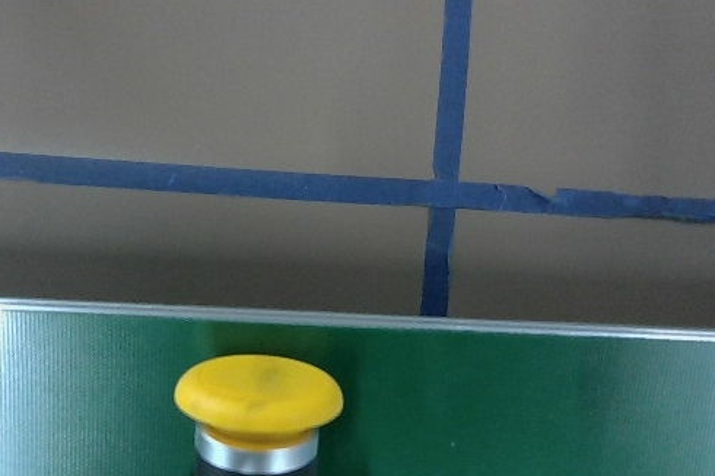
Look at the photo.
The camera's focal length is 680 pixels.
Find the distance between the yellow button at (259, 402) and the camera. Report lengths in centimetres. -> It's roughly 16.2 cm from the lens.
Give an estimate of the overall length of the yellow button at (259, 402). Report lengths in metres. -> I make the yellow button at (259, 402) about 0.042 m.
